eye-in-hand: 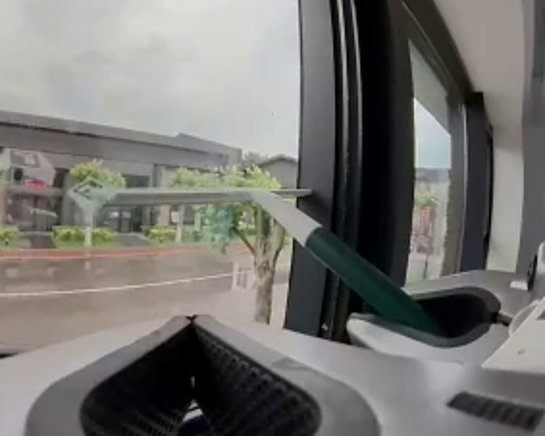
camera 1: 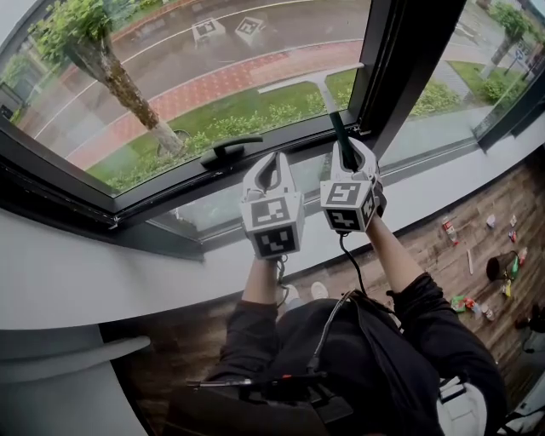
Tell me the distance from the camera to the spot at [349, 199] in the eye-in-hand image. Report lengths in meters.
0.351 m
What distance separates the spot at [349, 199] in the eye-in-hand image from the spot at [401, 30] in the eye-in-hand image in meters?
0.254 m
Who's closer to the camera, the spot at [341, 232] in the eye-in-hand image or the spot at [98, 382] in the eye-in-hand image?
The spot at [98, 382] in the eye-in-hand image
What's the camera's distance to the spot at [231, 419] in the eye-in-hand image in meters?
0.089 m
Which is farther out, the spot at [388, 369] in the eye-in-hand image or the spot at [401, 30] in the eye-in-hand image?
The spot at [401, 30] in the eye-in-hand image
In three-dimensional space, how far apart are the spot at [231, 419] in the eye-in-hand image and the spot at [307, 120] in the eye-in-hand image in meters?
0.356 m
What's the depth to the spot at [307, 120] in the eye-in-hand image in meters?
0.381 m
